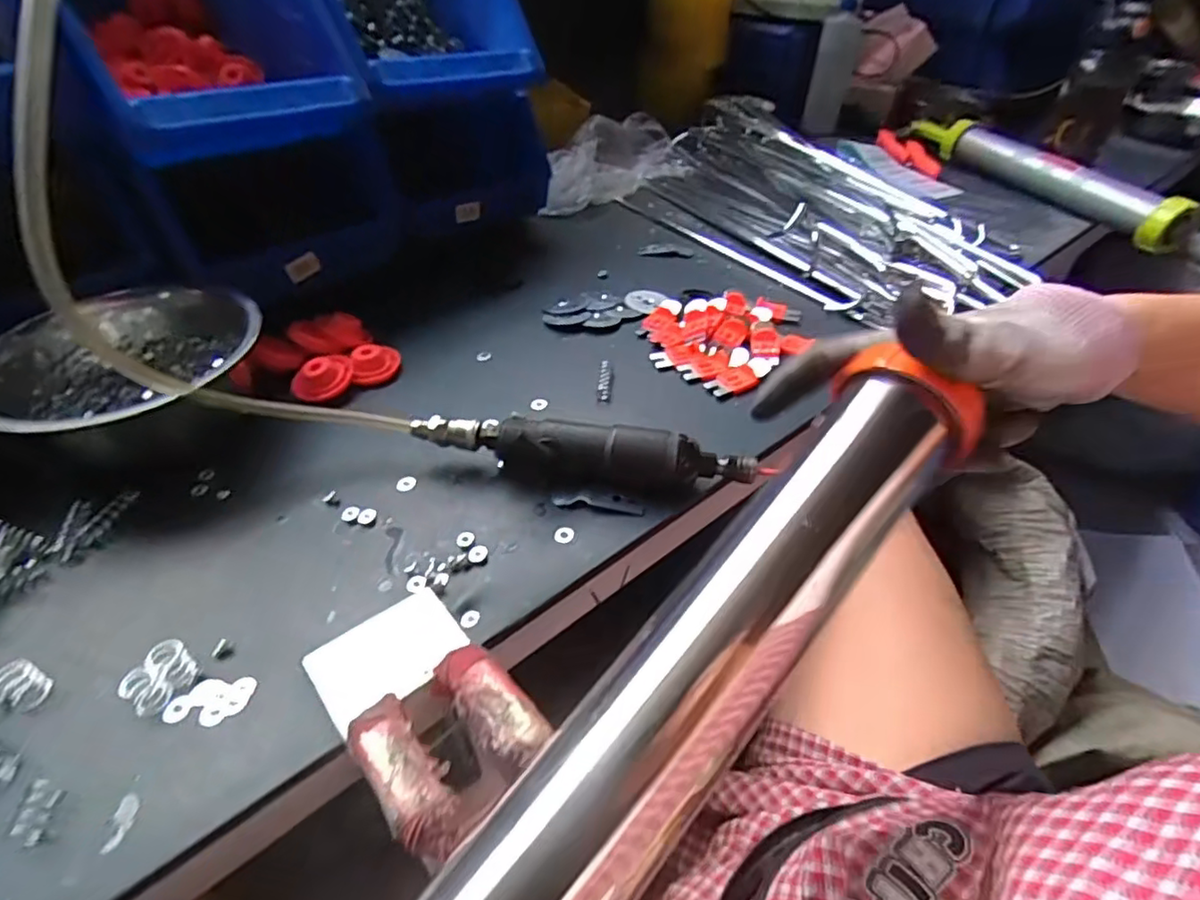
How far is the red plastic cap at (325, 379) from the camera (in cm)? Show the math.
Opposite edges: (291, 380), (351, 380)
Physical size across the view ~ 5.1 cm
Size in the image = 351 - 291 = 60 px
Focal length ~ 630 px
Distance = focal length * physical size / size in the image = 630 * 5.1 / 60 = 53.5 cm
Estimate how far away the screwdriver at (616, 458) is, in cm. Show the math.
Opposite edges: (409, 430), (773, 474)
Physical size across the view ~ 25.7 cm
Size in the image = sqrt((773 - 409)**2 + (474 - 430)**2) = 367 px
Distance = focal length * physical size / size in the image = 630 * 25.7 / 367 = 44.1 cm
